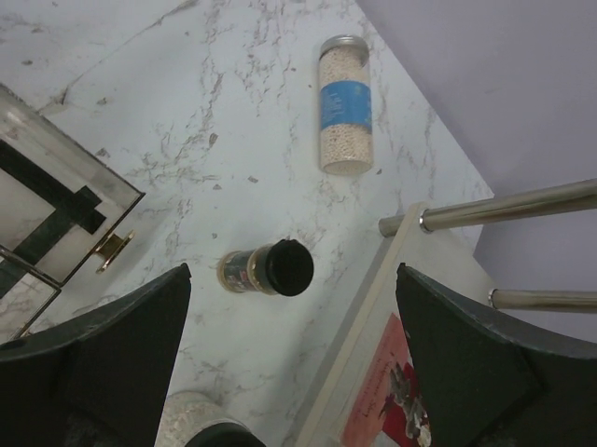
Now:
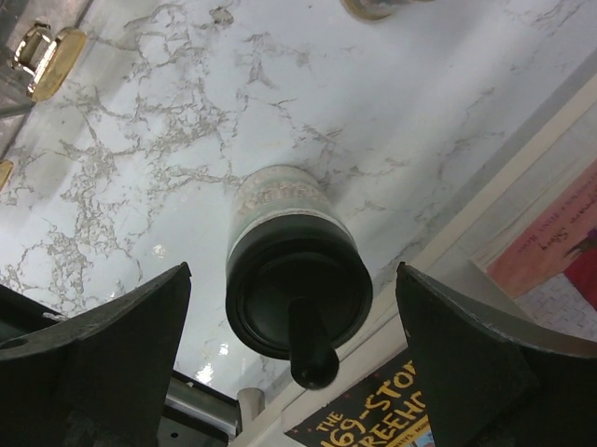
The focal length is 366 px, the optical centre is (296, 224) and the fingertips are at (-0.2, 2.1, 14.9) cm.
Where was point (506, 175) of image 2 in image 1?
[334, 373]
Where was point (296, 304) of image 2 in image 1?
out of view
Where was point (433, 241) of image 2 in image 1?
[302, 431]
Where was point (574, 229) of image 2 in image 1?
[377, 399]
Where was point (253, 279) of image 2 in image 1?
out of view
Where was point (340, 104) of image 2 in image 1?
[224, 344]
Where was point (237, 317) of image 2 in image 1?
out of view
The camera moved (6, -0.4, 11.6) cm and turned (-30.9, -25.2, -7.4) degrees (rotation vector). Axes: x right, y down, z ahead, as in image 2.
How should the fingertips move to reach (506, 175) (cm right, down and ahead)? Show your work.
Same point in image 1: (334, 373)
Lens distortion: small, but there's too little parallax to triangulate reliably
Estimated depth ≈ 19.7 cm
Right of the camera = (x - centre x) · depth / focal length = (506 - 296) · 19.7 / 366 = 11.3 cm
Down from the camera = (y - centre y) · depth / focal length = (175 - 224) · 19.7 / 366 = -2.6 cm
Offset = (right, down, depth) - fingertips = (11.3, -2.6, 19.7) - (-0.2, 2.1, 14.9) = (11.5, -4.7, 4.8) cm
Is that point where the fingertips would close? no
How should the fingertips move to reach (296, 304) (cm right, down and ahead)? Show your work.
Same point in image 1: out of view, so can't triangulate
Estimated depth ≈ 14.2 cm
Right of the camera = (x - centre x) · depth / focal length = (296 - 296) · 14.2 / 366 = 0.0 cm
Down from the camera = (y - centre y) · depth / focal length = (304 - 224) · 14.2 / 366 = 3.1 cm
Offset = (right, down, depth) - fingertips = (0.0, 3.1, 14.2) - (-0.2, 2.1, 14.9) = (0.2, 1.0, -0.7) cm
Is that point where the fingertips would close? yes
